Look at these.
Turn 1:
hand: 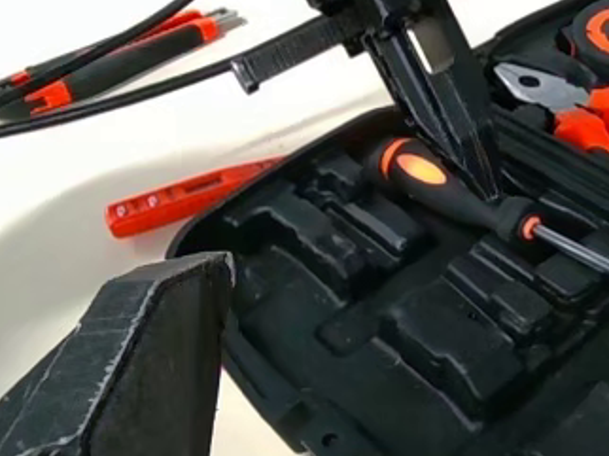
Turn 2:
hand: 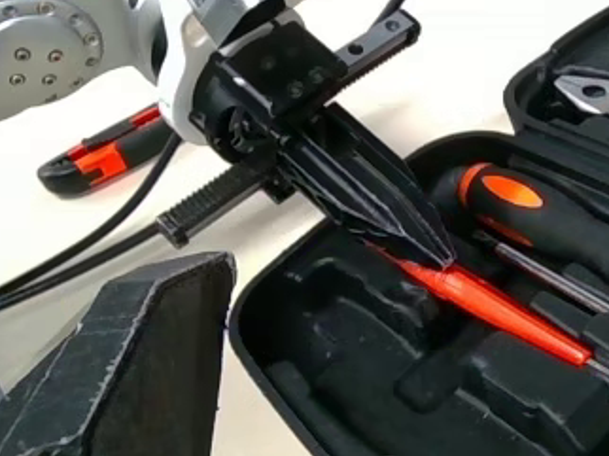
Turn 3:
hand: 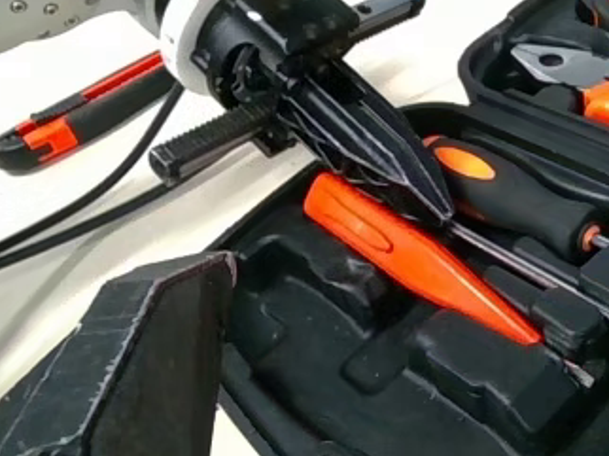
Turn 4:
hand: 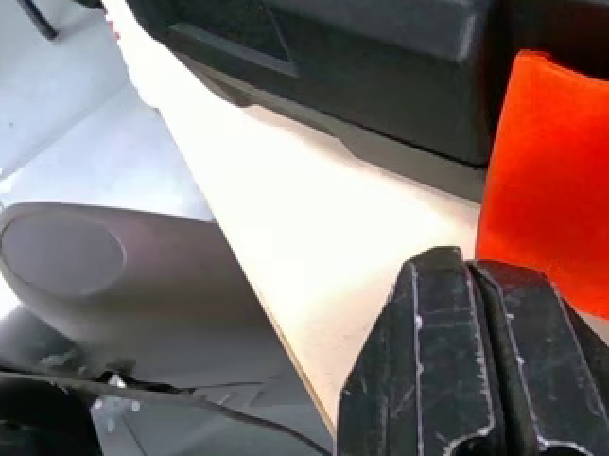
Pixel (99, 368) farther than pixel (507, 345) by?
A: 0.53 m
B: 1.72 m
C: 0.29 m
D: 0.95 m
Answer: C
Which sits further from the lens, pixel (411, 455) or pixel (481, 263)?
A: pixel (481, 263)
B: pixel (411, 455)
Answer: A
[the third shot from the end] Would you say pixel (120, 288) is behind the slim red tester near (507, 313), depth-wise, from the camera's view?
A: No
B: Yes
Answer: A
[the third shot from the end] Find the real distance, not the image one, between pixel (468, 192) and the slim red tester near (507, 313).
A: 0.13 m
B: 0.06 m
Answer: B
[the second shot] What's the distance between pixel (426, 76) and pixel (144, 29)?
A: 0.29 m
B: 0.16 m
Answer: B
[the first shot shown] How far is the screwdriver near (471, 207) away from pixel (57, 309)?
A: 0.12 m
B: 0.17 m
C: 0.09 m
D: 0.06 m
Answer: B
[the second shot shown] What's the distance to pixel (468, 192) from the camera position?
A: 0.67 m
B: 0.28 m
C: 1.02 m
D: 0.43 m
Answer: B
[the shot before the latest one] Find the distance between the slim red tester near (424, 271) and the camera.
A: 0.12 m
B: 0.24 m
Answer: B
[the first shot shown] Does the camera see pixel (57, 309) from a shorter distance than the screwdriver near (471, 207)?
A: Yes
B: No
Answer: B
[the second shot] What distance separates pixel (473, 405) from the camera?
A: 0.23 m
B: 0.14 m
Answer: A
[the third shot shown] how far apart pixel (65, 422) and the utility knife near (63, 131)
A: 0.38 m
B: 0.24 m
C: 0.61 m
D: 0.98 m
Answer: A
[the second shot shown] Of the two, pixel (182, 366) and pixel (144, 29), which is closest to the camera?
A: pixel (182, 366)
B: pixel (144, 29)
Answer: A
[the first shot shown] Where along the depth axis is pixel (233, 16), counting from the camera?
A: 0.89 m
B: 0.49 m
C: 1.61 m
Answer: B
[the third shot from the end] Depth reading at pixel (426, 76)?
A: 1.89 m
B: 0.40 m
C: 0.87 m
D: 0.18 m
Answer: B
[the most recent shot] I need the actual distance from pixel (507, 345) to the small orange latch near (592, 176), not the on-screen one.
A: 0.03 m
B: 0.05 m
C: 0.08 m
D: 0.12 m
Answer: A
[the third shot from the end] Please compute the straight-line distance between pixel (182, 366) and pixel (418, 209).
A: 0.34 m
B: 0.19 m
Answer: B
